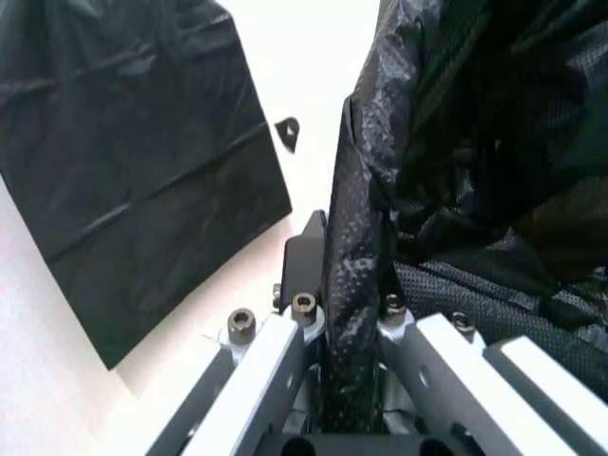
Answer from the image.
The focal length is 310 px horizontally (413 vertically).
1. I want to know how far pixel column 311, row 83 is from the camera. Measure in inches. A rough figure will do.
22 in
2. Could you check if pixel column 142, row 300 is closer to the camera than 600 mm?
yes
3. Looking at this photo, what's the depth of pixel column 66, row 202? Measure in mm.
326 mm
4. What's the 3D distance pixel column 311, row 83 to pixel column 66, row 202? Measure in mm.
405 mm
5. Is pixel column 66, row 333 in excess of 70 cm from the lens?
no
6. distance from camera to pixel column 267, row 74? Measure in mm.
511 mm
